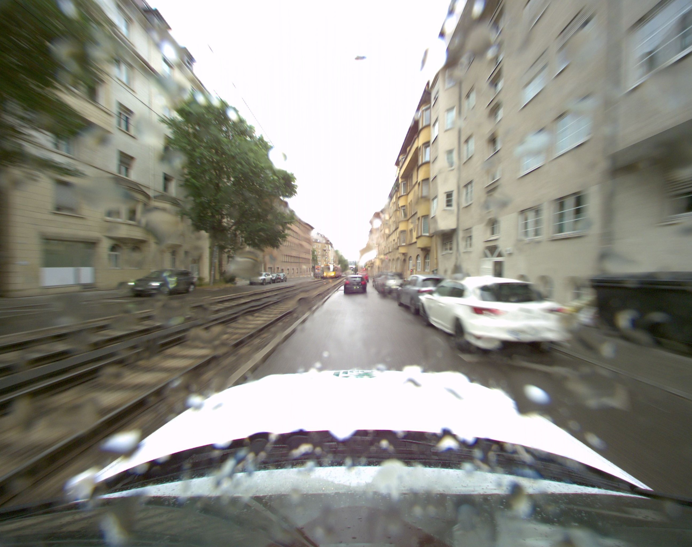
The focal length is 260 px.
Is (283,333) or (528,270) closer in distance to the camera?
(283,333)

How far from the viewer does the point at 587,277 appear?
6.12 metres

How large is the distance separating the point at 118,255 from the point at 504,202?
2665 centimetres

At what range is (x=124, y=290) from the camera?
1801 centimetres

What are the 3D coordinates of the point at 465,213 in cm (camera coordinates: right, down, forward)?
(697, -348, 1570)

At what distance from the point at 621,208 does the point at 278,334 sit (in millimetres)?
9090

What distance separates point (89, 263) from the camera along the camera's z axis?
652 inches

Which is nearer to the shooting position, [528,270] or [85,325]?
[85,325]

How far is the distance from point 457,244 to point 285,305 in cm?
1139

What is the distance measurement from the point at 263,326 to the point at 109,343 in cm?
341

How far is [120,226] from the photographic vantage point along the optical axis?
57.8 feet

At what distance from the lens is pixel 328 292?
68.0 feet

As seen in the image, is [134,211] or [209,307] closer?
[209,307]

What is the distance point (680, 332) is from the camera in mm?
4441

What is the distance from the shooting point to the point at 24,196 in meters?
12.7

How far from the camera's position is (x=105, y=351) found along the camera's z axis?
15.9ft

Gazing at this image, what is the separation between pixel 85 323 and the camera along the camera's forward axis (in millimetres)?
7378

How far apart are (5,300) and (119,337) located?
12357 mm

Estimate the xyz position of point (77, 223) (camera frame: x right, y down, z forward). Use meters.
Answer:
(-16.02, -2.80, 15.17)

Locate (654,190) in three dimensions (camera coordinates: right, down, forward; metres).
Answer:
(6.79, -1.79, 5.78)

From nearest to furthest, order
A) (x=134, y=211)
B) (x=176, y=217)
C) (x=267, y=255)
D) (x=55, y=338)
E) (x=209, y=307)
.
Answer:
1. (x=55, y=338)
2. (x=209, y=307)
3. (x=134, y=211)
4. (x=176, y=217)
5. (x=267, y=255)

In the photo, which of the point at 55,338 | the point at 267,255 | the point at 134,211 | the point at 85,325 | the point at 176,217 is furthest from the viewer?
the point at 267,255

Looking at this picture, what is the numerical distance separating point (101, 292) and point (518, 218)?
23.6 metres
